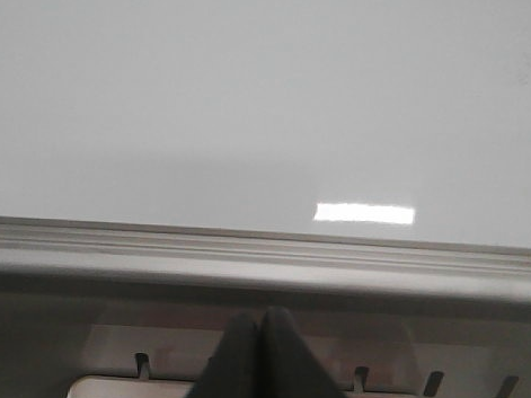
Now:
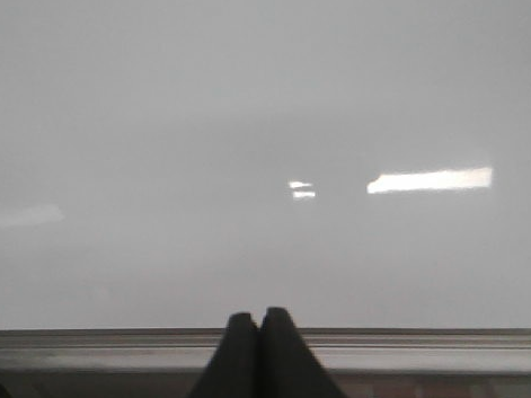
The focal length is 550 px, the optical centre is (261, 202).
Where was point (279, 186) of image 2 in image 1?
[200, 52]
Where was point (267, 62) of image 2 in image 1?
out of view
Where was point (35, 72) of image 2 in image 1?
out of view
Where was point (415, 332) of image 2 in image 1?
[345, 241]
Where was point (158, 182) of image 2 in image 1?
[48, 31]
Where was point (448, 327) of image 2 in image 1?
[383, 238]
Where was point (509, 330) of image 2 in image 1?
[452, 246]
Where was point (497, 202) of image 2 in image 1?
[451, 94]
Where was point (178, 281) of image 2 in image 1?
[60, 160]
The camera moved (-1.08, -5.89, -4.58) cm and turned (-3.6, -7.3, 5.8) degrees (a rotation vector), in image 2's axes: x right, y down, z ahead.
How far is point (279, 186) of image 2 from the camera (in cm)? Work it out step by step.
Same point in image 1: (200, 52)
Lens distortion: small
Corrected for the turn = (200, 52) rotated by (3.6, 7.3, -5.8) degrees = (253, 19)
Disparity in y = 19 - 186 = -167 px
Pixels from centre = 19 - 202 = -183 px
Depth = (focal length * move down - pixels from centre * move ahead) / disparity = (550 * (-5.89) - (-183) * (-4.58)) / (-167) = (-3239.5 - 838.14) / (-167) = -4077.64 / (-167) = 24.4 cm
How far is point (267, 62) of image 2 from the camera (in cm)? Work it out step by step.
Same point in image 1: out of view, so can't triangulate
Estimated depth ~ 24.2 cm
